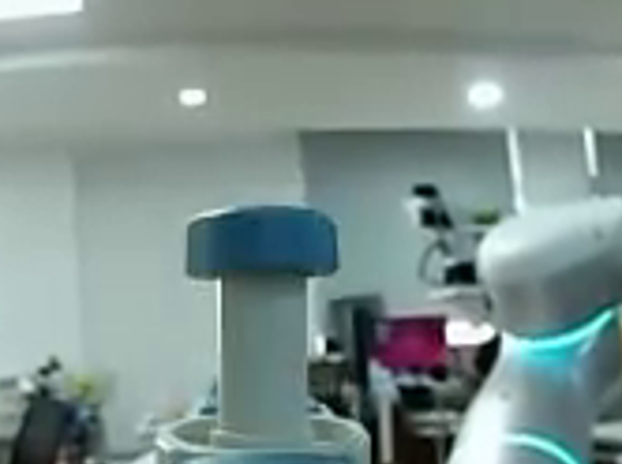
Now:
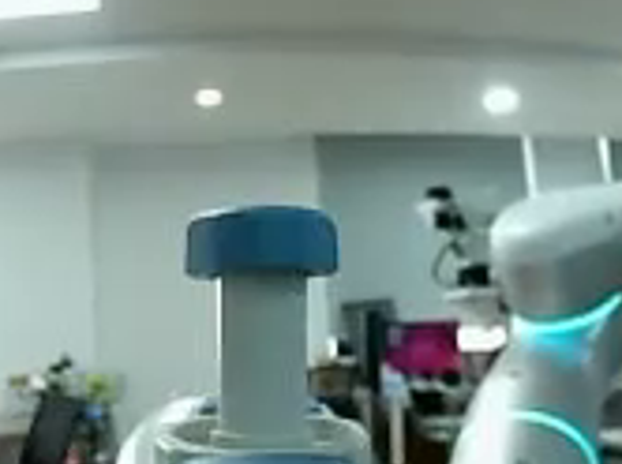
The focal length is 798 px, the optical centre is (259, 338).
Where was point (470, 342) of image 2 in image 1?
[458, 337]
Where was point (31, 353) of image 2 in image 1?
[19, 356]
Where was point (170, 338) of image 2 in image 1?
[158, 338]
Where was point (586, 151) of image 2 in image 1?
[571, 144]
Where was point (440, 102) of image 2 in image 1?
[424, 98]
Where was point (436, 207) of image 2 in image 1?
[422, 205]
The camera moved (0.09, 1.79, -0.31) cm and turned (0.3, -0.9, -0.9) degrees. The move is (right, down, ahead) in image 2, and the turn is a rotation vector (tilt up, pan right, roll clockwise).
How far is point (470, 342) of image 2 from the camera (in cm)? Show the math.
In image 1: (458, 337)
Lens distortion: small
Corrected for the turn = (458, 337) rotated by (-0.3, 0.9, 0.9) degrees = (471, 344)
Disparity in y = 344 - 342 = 2 px, too small to triangulate
Depth ≈ 535.6 cm
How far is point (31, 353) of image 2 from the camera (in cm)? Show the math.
In image 1: (19, 356)
Lens distortion: too large to triangulate
Depth ≈ 503.7 cm
